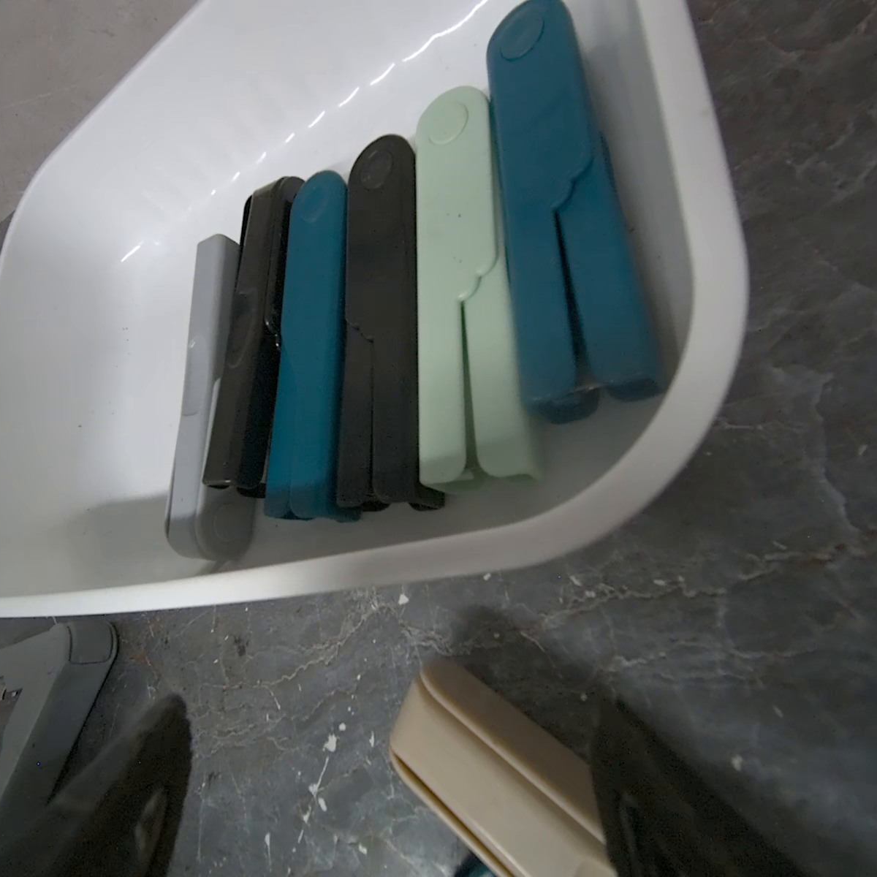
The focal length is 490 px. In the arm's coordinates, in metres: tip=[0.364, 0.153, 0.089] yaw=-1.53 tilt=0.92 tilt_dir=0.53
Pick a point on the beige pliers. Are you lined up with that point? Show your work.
Beige pliers: at (494, 773)
Going straight down, the gripper lands at: (527, 678)
Gap right in the image ~ -0.002 m
Gap up in the image ~ -0.019 m
Image right, in the arm's axes = (cos(yaw), sin(yaw)) = (cos(-1.53), sin(-1.53)) = (0.041, -0.999)
Image up, in the arm's axes = (-sin(yaw), cos(yaw)) = (0.999, 0.041)
Move = gap right * image right + gap up * image up = -0.002 * (0.041, -0.999) + (-0.019) * (0.999, 0.041) = (-0.019, 0.001) m
Target = tip + move = (0.364, 0.153) + (-0.019, 0.001) = (0.345, 0.154) m
Length of the move = sqrt((-0.019)**2 + 0.001**2) = 0.019 m
Lined up (within 0.02 m)? 0.019 < 0.02, so yes
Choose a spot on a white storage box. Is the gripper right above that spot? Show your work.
White storage box: at (705, 303)
Going straight down, the gripper lands at: (527, 678)
Gap right in the image ~ 0.062 m
Gap up in the image ~ 0.067 m
Image right, in the arm's axes = (cos(yaw), sin(yaw)) = (cos(-1.53), sin(-1.53)) = (0.041, -0.999)
Image up, in the arm's axes = (-sin(yaw), cos(yaw)) = (0.999, 0.041)
Move = gap right * image right + gap up * image up = 0.062 * (0.041, -0.999) + 0.067 * (0.999, 0.041) = (0.069, -0.059) m
Target = tip + move = (0.364, 0.153) + (0.069, -0.059) = (0.433, 0.094) m
Length of the move = sqrt(0.069**2 + (-0.059)**2) = 0.091 m
Lined up (within 0.02 m)? 0.091 >= 0.02, so no
